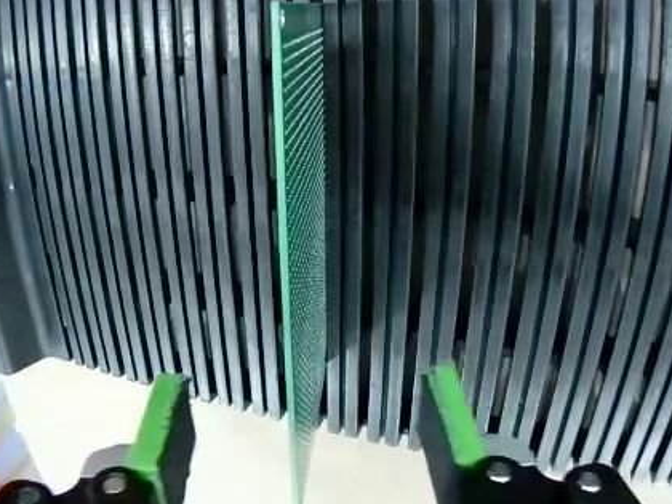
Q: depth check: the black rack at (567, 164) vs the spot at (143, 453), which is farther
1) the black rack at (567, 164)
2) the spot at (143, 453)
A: 1)
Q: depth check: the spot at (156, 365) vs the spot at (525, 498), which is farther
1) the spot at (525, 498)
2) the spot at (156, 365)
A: 2)
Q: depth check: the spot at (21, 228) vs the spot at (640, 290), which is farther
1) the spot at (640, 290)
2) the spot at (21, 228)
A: 2)
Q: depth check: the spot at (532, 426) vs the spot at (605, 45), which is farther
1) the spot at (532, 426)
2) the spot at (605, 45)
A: 1)
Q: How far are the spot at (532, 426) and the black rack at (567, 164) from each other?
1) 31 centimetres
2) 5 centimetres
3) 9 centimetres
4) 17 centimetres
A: 3)
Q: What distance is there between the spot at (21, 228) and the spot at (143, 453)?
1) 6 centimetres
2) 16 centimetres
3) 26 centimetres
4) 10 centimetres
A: 2)
